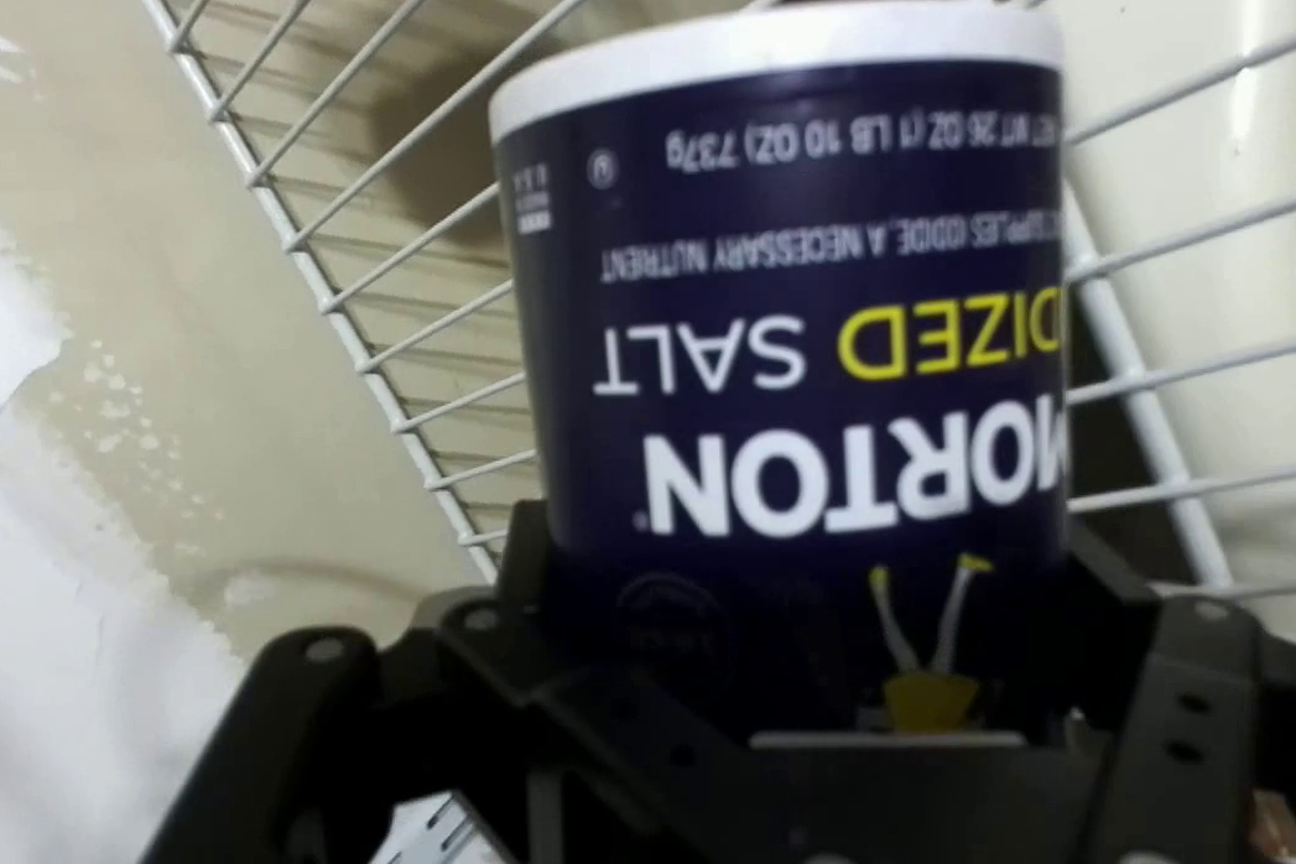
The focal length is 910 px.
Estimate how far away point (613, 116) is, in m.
0.108
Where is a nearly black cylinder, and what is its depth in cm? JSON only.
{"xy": [784, 166], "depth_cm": 10.3}
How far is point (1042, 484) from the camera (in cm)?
12.1
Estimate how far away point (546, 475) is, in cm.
13.4
